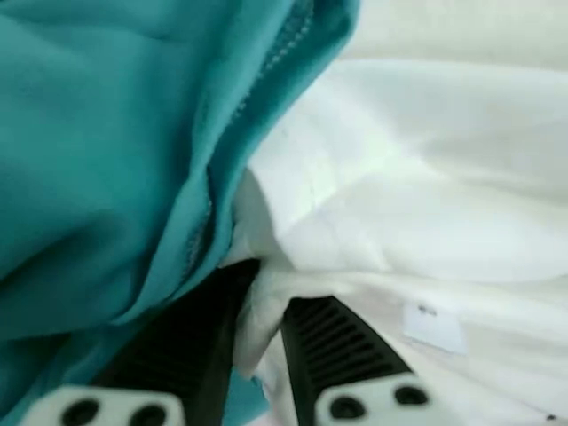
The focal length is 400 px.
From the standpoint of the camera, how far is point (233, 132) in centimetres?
8.5

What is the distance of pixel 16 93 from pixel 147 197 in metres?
0.030

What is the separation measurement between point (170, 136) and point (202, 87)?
0.012 meters

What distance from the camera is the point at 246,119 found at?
0.276 ft

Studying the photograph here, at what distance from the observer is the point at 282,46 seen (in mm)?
84

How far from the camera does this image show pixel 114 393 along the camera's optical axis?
0.074m

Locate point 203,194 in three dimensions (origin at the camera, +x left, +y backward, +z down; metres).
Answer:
(0.017, -0.085, -0.004)

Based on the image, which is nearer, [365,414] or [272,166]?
[365,414]

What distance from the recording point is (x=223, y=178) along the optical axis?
87mm

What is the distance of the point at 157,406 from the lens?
0.072 m

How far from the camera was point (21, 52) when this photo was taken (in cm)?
7.6

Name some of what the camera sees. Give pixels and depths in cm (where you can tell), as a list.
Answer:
- white shirt (399, 196)
- teal shirt (116, 143): 8.1 cm

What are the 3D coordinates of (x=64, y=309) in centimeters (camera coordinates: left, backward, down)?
(4.6, -8.5, 2.0)

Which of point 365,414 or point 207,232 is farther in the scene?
point 207,232

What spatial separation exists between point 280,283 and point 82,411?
0.055m

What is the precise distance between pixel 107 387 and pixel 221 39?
7.2cm

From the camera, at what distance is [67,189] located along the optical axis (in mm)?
74
